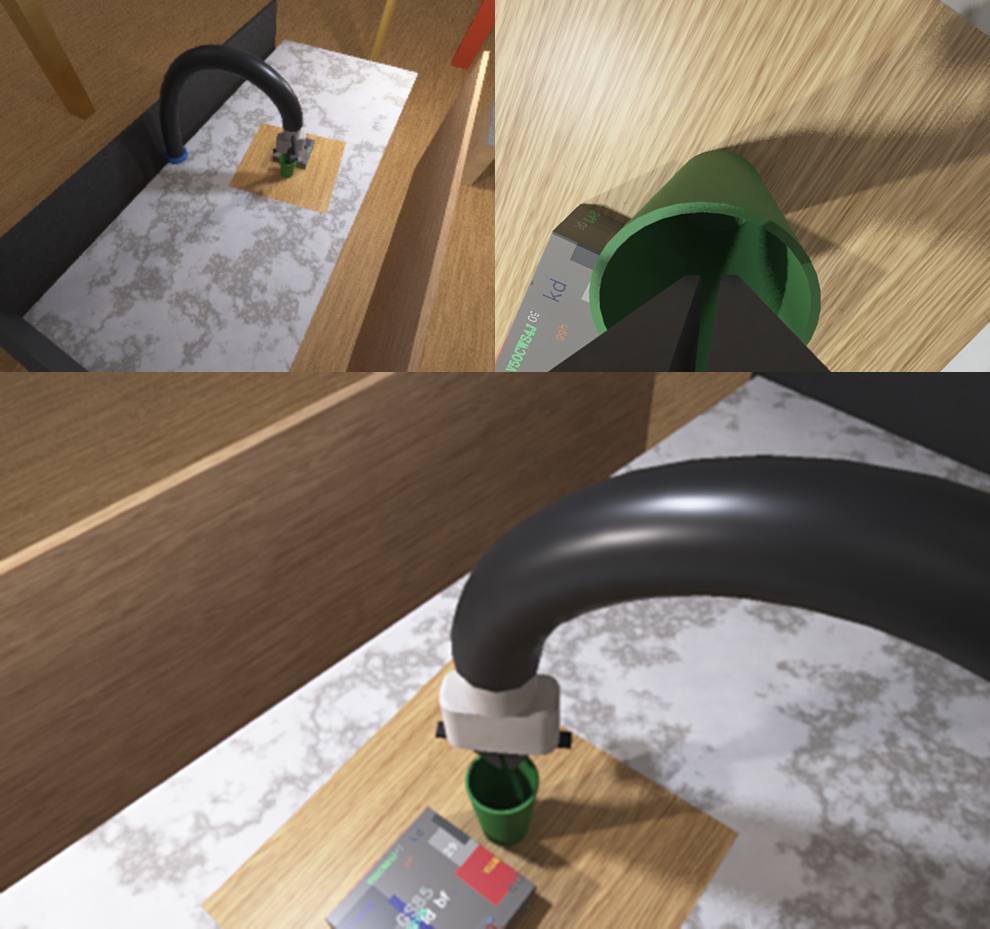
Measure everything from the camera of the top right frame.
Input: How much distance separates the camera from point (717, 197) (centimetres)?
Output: 9.8 centimetres.
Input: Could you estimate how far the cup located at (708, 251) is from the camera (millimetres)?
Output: 179 millimetres.
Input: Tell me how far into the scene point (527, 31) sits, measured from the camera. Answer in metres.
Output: 0.161 metres.
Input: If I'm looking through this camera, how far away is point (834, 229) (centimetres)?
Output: 20.1 centimetres.
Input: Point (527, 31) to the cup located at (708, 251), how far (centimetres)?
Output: 13.4 centimetres.
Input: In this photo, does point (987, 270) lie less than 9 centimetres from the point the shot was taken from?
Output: No.
